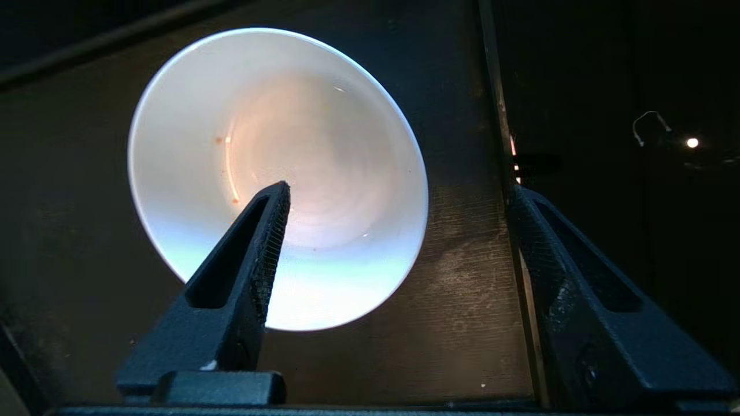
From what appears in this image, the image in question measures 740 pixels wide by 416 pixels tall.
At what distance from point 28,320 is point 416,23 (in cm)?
32.4

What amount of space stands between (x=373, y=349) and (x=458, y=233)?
86mm

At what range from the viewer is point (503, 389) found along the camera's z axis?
209mm

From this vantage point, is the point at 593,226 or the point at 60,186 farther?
the point at 60,186

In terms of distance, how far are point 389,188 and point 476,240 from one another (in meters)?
0.052

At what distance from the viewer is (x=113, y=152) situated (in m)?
0.201

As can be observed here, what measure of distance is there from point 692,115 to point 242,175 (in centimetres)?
20.7

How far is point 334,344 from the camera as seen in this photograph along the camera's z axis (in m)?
0.223

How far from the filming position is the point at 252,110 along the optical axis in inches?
6.89

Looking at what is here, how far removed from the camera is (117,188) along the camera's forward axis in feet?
0.683

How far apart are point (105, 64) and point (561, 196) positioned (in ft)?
0.774

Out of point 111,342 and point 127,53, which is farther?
point 111,342

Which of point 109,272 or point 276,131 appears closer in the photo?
point 276,131

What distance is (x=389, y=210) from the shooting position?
17.3 centimetres

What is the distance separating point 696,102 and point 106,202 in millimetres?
300

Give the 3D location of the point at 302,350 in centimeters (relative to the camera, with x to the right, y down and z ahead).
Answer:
(-4.3, 8.6, 22.9)

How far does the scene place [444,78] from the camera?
0.163 metres

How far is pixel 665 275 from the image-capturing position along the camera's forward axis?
181mm

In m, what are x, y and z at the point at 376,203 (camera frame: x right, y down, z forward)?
(0.002, -0.004, 0.179)

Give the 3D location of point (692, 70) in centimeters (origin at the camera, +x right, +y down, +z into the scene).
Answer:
(13.4, -5.9, 15.3)

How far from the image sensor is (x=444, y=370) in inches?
8.32
